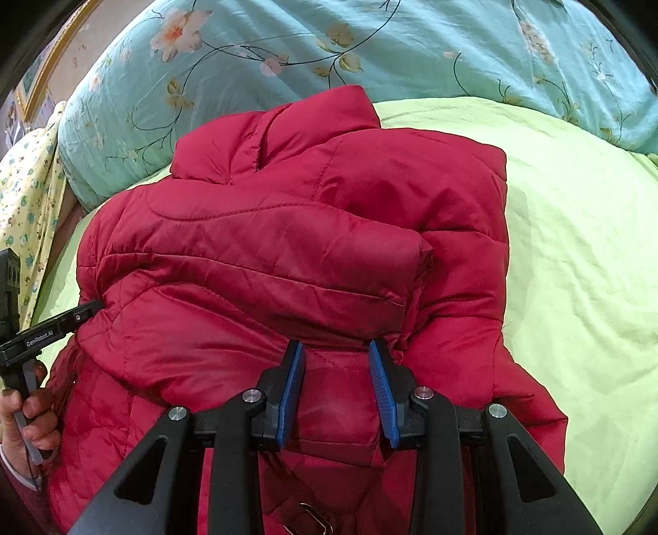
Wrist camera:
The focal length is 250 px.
Which of the two, point [468, 184] or point [485, 367], is further from the camera? point [468, 184]
How far from the camera would you say point [400, 475] is? approximately 7.5 centimeters
How far is point [351, 208] from me, looking through this camera? approximately 12.3 centimeters
camera to point [374, 295] distance pls approximately 9.8 centimeters
Looking at this photo, what's the depth of point [546, 319]? approximately 11.2 centimeters
How far into the scene is point [416, 391], counting from the camera? approximately 7.3 centimeters
